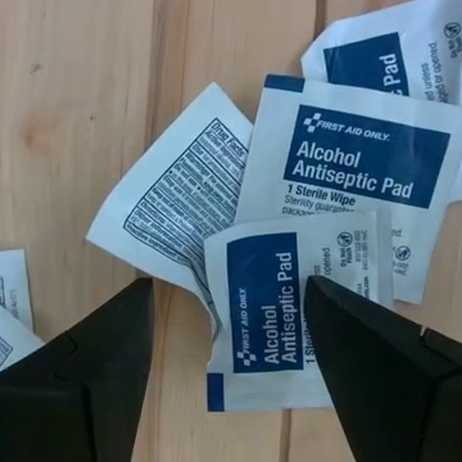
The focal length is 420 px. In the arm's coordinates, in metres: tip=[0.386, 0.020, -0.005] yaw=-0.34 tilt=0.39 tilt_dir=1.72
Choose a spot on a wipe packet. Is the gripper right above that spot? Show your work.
Wipe packet: at (263, 254)
Going straight down, the gripper lands at: (240, 301)
Error right in the picture: about 0.006 m
Error up in the picture: about 0.012 m
Picture right, in the arm's axes = (cos(yaw), sin(yaw)) = (cos(-0.34), sin(-0.34)) = (0.943, -0.333)
Picture up, in the arm's axes = (-sin(yaw), cos(yaw)) = (0.333, 0.943)
Move = error right * picture right + error up * picture up = 0.006 * (0.943, -0.333) + 0.012 * (0.333, 0.943) = (0.010, 0.009) m
Target = tip + move = (0.386, 0.020) + (0.010, 0.009) = (0.396, 0.029) m
Length of the move = sqrt(0.010^2 + 0.009^2) = 0.013 m
Lined up (within 0.02 m)? 0.013 < 0.02, so yes
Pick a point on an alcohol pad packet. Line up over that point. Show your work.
Alcohol pad packet: at (354, 149)
Going straight down, the gripper lands at: (240, 301)
Error right in the picture: about 0.028 m
Error up in the picture: about 0.038 m
Picture right, in the arm's axes = (cos(yaw), sin(yaw)) = (cos(-0.34), sin(-0.34)) = (0.943, -0.333)
Picture up, in the arm's axes = (-sin(yaw), cos(yaw)) = (0.333, 0.943)
Move = error right * picture right + error up * picture up = 0.028 * (0.943, -0.333) + 0.038 * (0.333, 0.943) = (0.039, 0.027) m
Target = tip + move = (0.386, 0.020) + (0.039, 0.027) = (0.425, 0.047) m
Length of the move = sqrt(0.039^2 + 0.027^2) = 0.047 m
Lined up already (within 0.02 m)? 0.047 >= 0.02, so no
